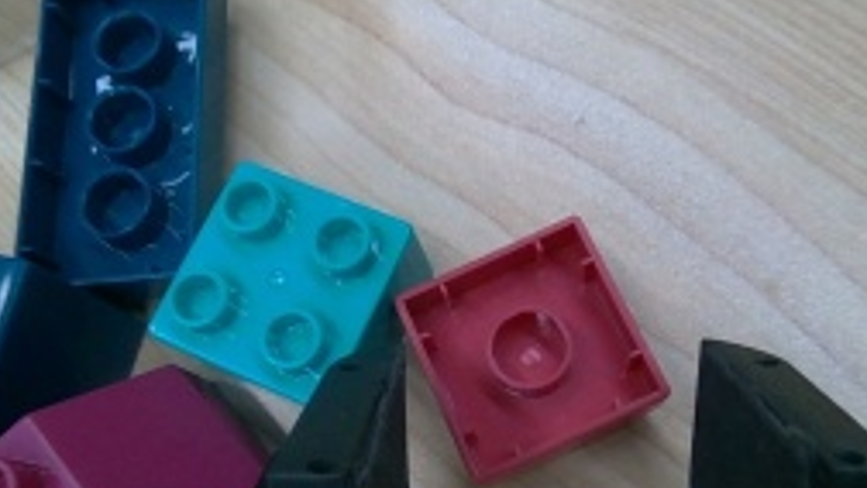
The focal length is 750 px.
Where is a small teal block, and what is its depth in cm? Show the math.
Position in the image: (301, 262)
Endpoints: (249, 381), (341, 196)
Size in the image = √((341 - 249)² + (381 - 196)²) = 207 px
Real size ≈ 3.1 cm
Depth = focal length · real size / size in the image = 750 · 3.1 / 207 = 11.2 cm
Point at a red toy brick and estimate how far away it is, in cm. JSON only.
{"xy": [538, 366], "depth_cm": 11.5}
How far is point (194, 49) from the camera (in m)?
0.14
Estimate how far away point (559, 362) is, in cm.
11.4
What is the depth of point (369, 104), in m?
0.14
